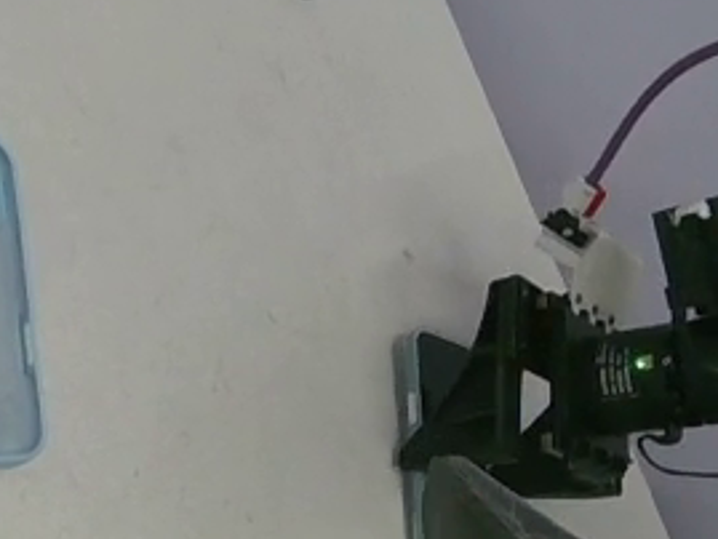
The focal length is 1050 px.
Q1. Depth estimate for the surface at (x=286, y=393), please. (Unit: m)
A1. Approximately 0.572 meters.

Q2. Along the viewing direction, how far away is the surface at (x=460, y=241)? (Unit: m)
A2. It's 0.752 meters away.

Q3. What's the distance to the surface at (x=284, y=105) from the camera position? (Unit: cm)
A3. I'd estimate 65.2 centimeters.

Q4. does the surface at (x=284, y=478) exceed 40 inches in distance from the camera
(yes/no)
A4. no

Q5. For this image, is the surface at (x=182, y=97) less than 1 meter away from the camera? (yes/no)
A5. yes

